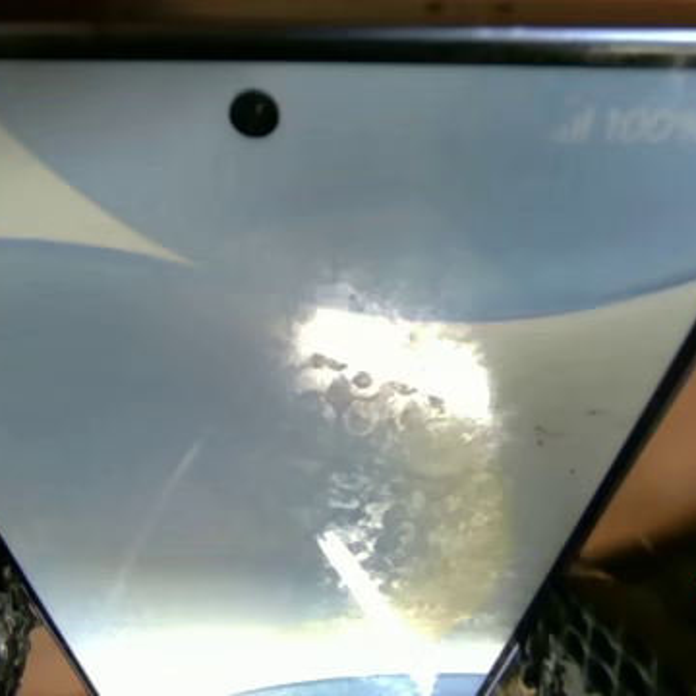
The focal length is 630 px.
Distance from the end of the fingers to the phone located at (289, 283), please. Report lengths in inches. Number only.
2.1
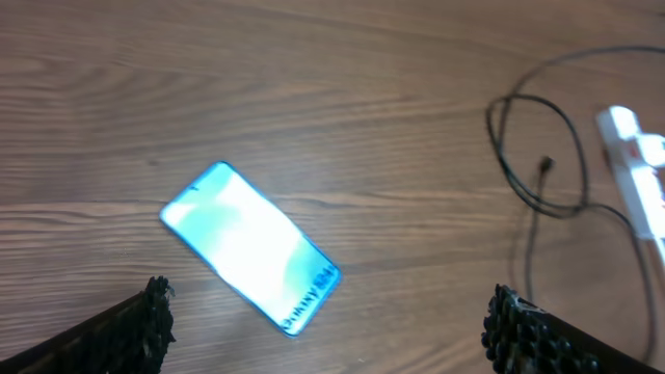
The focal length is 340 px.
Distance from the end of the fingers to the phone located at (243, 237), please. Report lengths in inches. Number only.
8.6
